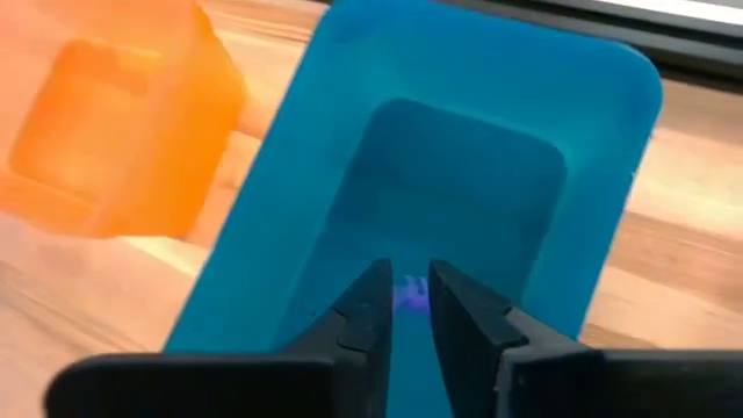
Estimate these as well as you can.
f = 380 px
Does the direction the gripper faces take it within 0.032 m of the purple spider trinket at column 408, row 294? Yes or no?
no
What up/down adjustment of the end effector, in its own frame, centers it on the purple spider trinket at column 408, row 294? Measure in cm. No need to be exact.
It's 5 cm down.
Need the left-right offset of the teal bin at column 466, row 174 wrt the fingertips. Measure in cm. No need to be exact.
It comes to 3 cm right.
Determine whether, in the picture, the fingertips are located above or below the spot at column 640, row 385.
The fingertips appear above the spot at column 640, row 385 in the picture.
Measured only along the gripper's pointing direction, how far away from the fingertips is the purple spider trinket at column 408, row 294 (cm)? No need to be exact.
7 cm from the fingertips.
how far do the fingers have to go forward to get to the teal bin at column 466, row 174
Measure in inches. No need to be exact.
4 in more.
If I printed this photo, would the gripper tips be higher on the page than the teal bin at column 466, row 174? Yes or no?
No.
